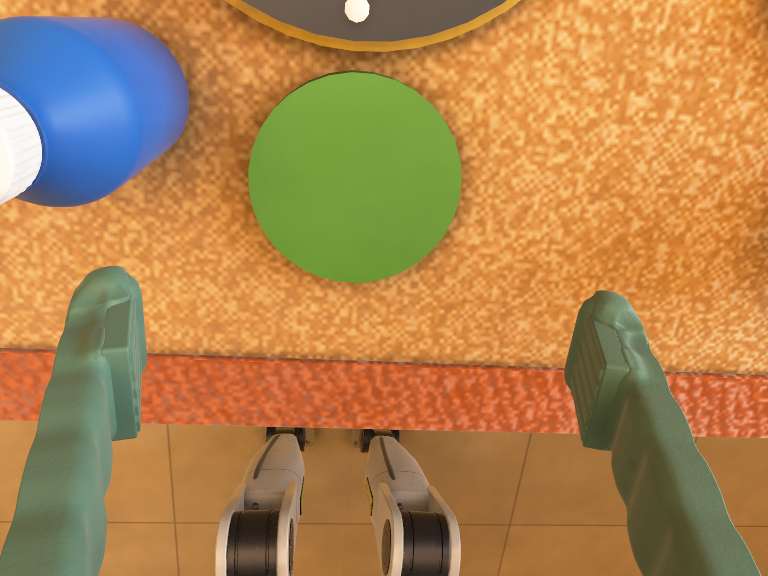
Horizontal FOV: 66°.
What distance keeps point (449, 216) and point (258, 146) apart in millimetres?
94

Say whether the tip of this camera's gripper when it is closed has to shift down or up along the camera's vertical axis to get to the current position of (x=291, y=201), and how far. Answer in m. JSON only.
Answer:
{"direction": "up", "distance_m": 0.051}

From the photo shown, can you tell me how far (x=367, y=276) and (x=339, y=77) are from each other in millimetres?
93

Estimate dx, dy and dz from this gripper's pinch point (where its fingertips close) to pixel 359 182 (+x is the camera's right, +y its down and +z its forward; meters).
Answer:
(-0.006, -0.060, 0.094)

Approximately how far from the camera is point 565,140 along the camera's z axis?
0.282m

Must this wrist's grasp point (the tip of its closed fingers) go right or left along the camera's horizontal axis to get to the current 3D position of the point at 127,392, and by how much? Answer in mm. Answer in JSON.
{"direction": "left", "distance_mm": 53}

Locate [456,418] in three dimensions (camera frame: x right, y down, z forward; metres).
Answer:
(0.042, 0.075, 0.338)

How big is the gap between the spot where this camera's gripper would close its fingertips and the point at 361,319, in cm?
13.7

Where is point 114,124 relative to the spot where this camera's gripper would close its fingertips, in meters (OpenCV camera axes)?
(-0.078, -0.062, 0.007)

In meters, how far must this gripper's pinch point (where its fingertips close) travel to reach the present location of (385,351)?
0.148

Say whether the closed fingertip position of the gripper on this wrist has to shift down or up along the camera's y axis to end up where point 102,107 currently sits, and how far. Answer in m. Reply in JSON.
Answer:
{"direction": "up", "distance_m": 0.066}

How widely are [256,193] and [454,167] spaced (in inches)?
3.60

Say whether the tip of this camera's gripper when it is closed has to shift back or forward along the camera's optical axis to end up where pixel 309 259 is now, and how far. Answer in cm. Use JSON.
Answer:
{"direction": "forward", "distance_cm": 10.8}

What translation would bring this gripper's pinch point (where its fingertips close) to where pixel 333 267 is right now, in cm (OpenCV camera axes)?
(-1.9, -2.1, 11.0)

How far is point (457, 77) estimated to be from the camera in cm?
26.6

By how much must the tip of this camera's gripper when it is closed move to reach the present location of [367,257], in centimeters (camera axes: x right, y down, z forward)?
(-0.2, -2.6, 10.9)

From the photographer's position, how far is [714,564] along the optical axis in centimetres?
9.1

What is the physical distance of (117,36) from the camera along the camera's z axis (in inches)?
8.09

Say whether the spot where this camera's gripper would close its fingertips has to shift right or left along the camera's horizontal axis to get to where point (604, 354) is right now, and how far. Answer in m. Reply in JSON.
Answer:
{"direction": "right", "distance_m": 0.061}

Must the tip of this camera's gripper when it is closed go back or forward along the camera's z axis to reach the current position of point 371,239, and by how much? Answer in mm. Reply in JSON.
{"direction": "forward", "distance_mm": 106}
